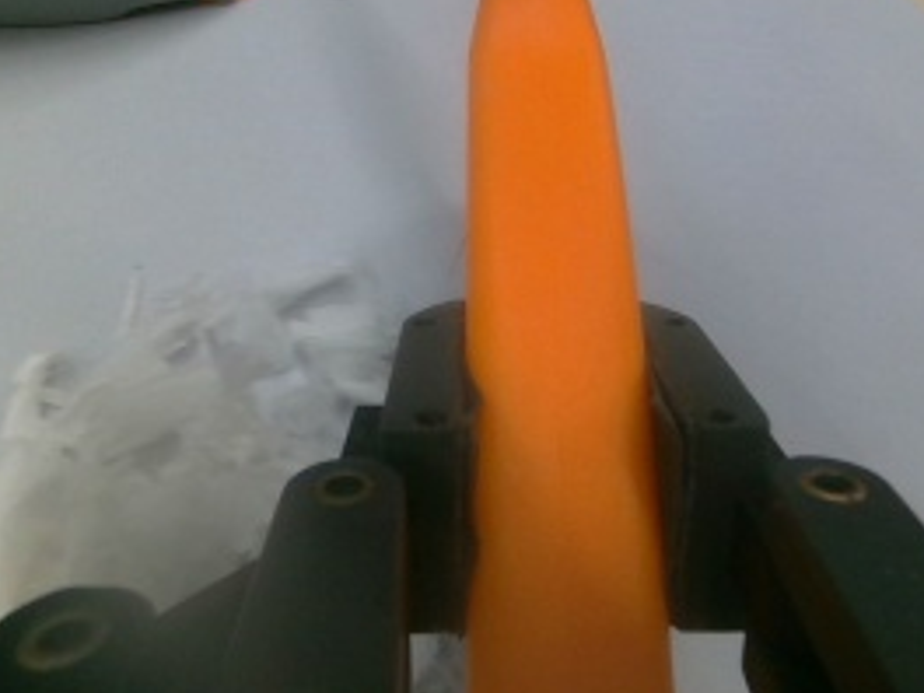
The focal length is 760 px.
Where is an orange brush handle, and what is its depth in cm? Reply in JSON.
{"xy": [568, 645], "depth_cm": 7.4}
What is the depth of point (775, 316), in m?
0.18
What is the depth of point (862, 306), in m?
0.18
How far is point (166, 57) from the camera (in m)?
0.21
